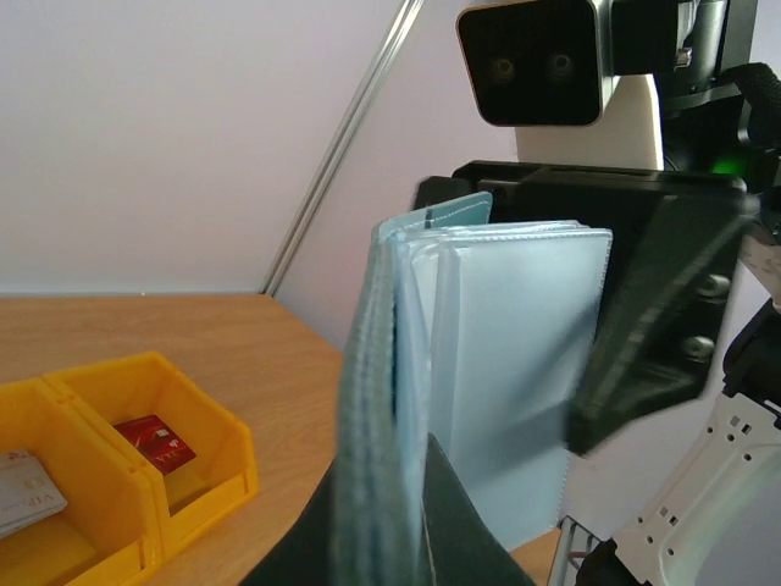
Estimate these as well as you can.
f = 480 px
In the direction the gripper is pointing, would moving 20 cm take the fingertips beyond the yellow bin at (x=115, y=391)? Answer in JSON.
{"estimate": false}
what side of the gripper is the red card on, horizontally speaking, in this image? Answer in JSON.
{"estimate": "left"}
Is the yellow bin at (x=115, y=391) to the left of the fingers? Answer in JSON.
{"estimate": true}
